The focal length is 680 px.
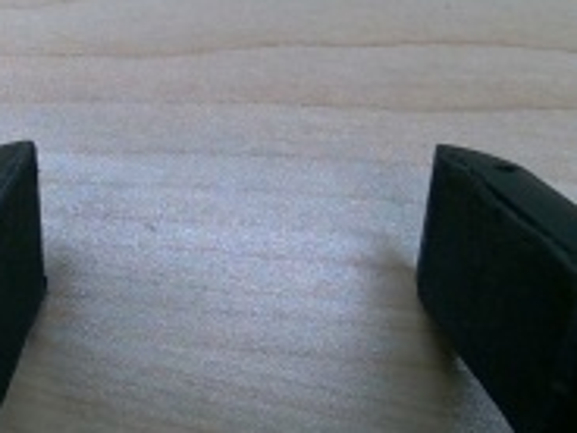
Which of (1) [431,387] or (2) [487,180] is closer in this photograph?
(2) [487,180]

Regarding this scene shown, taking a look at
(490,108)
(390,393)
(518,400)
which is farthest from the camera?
(490,108)

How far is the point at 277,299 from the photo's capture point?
0.352ft

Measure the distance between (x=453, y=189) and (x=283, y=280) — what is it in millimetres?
32

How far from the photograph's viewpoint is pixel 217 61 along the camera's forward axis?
125 millimetres

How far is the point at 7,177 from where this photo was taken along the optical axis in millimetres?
77

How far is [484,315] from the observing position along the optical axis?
0.08 metres

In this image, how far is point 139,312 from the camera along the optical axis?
0.337 feet

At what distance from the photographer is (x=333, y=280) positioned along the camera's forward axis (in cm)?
11.0

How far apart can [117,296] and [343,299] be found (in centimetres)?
3.5

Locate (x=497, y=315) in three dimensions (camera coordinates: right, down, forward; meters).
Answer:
(0.022, 0.011, 0.080)

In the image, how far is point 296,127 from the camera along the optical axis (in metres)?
0.12

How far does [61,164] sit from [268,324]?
1.72 inches

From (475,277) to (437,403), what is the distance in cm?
2.8

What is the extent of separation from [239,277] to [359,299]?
0.061ft

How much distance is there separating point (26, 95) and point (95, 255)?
34 mm

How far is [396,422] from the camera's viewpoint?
103 millimetres

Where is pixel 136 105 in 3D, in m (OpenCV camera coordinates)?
(-0.027, -0.020, 0.119)

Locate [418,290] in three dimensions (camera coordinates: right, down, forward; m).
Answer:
(0.020, 0.011, 0.111)

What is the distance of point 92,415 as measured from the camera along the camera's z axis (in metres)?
0.10

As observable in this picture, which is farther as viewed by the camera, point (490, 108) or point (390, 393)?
point (490, 108)

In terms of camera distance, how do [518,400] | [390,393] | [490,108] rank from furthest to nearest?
[490,108]
[390,393]
[518,400]
